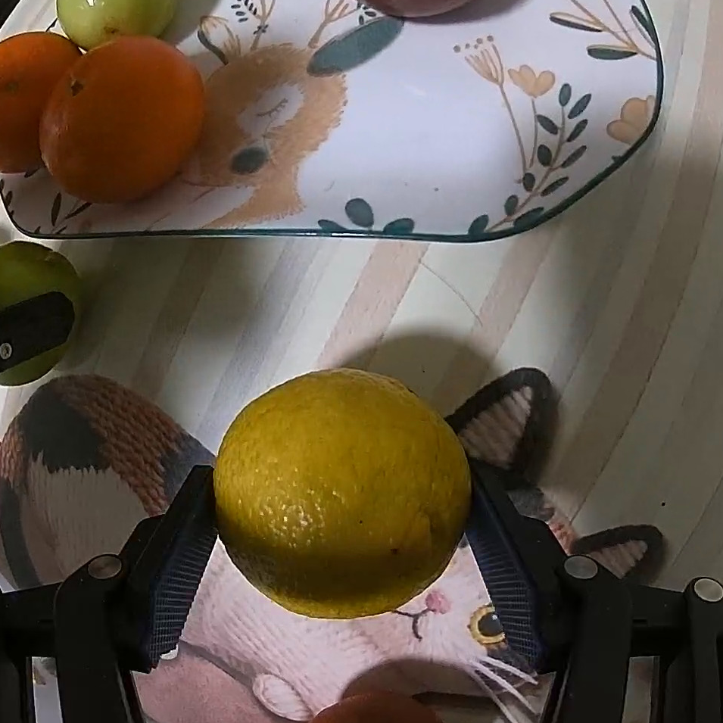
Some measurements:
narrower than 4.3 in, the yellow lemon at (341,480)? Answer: yep
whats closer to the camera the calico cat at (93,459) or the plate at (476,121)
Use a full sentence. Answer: Comparing the calico cat at (93,459) and the plate at (476,121), the smaller distance from the camera belongs to the plate.
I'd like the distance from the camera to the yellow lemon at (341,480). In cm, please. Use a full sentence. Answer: From where the picture was taken, the yellow lemon at (341,480) is about 8.5 cm away.
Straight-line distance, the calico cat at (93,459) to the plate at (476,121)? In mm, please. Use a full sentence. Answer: As the crow flies, the calico cat at (93,459) to the plate at (476,121) is 195 mm.
